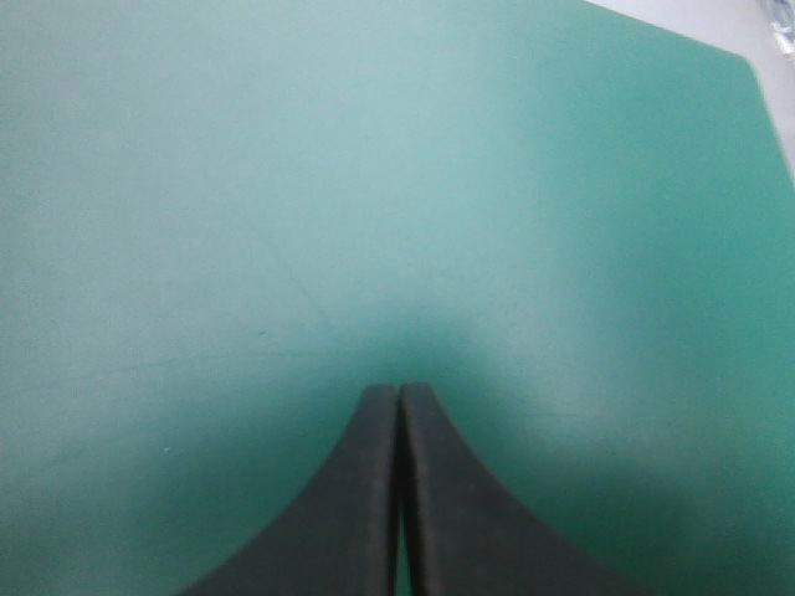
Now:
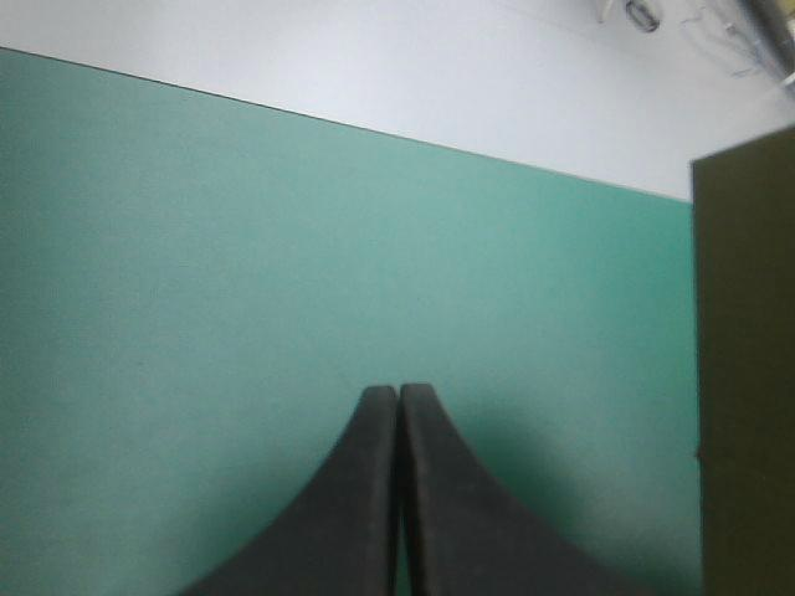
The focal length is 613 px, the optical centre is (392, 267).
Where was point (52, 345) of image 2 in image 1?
out of view
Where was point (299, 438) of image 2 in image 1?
[210, 335]
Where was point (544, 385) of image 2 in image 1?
[517, 252]
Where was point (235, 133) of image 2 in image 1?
out of view
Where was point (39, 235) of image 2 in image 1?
out of view
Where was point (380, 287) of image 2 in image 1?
[314, 129]
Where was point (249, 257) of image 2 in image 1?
[117, 80]
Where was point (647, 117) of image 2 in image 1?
out of view
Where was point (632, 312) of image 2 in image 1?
[611, 164]
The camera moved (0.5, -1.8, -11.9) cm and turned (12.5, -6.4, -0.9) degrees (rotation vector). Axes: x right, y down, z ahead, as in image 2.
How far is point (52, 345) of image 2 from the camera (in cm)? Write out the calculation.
Same point in image 1: out of view, so can't triangulate
Depth by eye ≈ 36.7 cm
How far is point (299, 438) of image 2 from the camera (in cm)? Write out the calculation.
Same point in image 1: (210, 335)
Lens distortion: small
With the camera's turn undone = (210, 335) rotated by (-12.5, 6.4, 0.9) degrees = (274, 470)
Shift in y = 470 − 438 = 32 px
Pixels from centre = 470 − 267 = 203 px
Depth = (focal length × move down − pixels from centre × move ahead) / shift = (613 × (-1.8) − 203 × (-11.9)) / 32 = (-1103.4 − (-2415.7)) / 32 = 1312.3 / 32 = 41.0 cm
